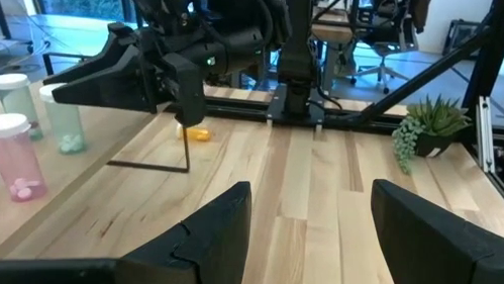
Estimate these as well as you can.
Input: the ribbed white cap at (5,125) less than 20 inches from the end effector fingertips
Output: yes
